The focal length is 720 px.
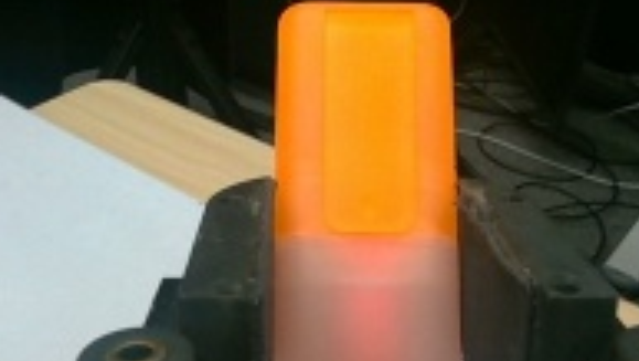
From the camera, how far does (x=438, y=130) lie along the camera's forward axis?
0.309 ft

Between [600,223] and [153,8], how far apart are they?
38.69 inches

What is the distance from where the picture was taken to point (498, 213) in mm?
90

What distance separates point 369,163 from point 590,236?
1.42m

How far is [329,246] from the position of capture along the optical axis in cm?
9.0

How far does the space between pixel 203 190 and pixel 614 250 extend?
1.12m

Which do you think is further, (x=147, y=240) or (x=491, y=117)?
(x=491, y=117)

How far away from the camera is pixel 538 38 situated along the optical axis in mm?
1649

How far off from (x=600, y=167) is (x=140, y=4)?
104.5 centimetres

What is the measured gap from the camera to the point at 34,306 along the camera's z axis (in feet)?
1.14

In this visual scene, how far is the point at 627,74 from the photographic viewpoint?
1.83m

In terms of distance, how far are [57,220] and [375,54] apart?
1.127ft

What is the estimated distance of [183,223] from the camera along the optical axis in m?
0.41

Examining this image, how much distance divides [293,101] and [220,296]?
0.04 metres

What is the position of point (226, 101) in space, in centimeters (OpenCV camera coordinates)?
(-19.8, -16.9, 153.5)

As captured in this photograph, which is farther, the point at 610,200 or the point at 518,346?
the point at 610,200

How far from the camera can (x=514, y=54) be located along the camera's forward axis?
177.9 centimetres

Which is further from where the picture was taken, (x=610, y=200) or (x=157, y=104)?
(x=610, y=200)

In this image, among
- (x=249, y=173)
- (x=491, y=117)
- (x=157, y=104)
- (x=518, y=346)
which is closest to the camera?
(x=518, y=346)

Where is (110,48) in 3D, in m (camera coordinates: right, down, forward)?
(-0.433, -0.274, 1.488)

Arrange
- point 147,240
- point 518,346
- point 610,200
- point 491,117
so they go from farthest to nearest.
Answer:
point 491,117
point 610,200
point 147,240
point 518,346

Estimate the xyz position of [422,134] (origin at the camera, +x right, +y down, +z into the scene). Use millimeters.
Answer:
(13, -6, 93)

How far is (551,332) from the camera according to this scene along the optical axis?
7.1 centimetres
